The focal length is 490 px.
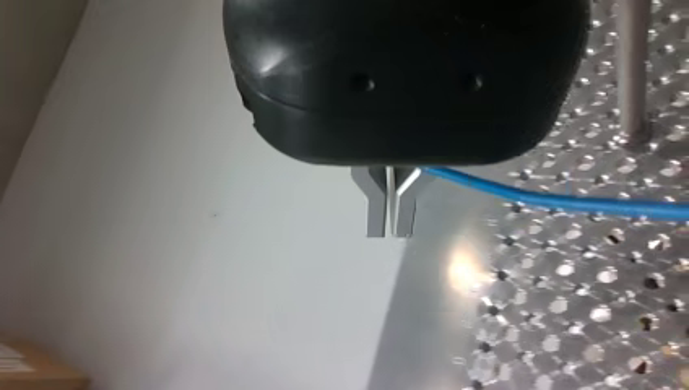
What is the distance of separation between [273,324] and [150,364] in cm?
39.8

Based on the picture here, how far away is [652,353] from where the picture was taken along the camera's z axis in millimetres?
230

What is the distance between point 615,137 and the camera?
0.885 feet

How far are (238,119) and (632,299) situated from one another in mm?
1342

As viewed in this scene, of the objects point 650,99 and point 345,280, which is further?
point 345,280

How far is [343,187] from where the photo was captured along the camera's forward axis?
1187mm

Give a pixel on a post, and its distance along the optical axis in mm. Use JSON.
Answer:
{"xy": [632, 65], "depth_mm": 220}

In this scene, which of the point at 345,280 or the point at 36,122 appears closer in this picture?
the point at 345,280

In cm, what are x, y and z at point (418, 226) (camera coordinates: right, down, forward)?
(4.3, 1.0, 30.7)

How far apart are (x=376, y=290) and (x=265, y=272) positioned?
1.016 ft

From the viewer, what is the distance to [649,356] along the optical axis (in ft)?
0.755

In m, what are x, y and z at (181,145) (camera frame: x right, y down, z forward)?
(-0.530, -0.204, 1.553)

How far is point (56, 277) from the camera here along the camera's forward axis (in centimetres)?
162.5

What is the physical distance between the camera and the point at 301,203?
1.236 meters

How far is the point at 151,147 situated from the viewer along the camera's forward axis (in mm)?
1622

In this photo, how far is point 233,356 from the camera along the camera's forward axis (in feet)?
3.886

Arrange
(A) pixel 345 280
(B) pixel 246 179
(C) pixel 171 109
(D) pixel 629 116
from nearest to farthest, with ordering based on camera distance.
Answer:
(D) pixel 629 116 → (A) pixel 345 280 → (B) pixel 246 179 → (C) pixel 171 109

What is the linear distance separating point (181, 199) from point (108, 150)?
1.571 ft
